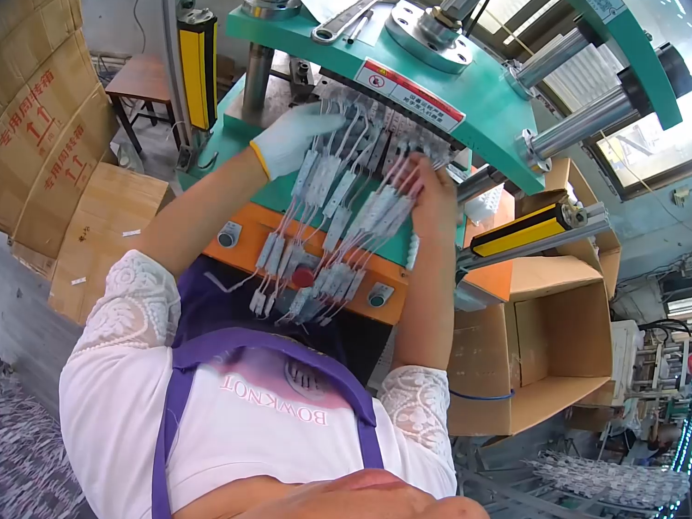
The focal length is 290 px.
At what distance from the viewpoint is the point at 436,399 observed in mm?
338

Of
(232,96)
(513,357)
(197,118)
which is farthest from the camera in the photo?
(513,357)

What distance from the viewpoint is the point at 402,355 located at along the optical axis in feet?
1.387

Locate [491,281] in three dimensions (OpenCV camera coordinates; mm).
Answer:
(349, 52, 619)

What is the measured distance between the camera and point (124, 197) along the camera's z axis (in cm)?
72.4

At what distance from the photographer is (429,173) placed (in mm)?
384

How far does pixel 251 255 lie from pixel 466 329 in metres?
0.610

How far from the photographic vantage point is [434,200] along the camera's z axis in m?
0.381

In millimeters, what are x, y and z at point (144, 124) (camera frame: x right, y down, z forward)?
(-1050, -709, 1084)

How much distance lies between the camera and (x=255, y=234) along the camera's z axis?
46.5cm

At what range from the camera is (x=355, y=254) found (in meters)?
0.488

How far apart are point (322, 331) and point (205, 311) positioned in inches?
10.95

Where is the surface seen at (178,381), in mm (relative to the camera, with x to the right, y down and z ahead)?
(-142, 103, 194)

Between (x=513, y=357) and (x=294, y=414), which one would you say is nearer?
(x=294, y=414)

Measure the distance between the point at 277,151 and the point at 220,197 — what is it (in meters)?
0.098

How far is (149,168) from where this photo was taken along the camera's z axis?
3.639ft

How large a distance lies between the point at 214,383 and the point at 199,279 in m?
0.428

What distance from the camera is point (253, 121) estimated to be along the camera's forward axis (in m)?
0.456

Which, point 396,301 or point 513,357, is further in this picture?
point 513,357

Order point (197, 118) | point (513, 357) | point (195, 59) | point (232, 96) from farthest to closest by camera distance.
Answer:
point (513, 357) > point (232, 96) > point (197, 118) > point (195, 59)

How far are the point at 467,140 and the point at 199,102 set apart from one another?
1.196 ft

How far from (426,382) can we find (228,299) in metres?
0.445
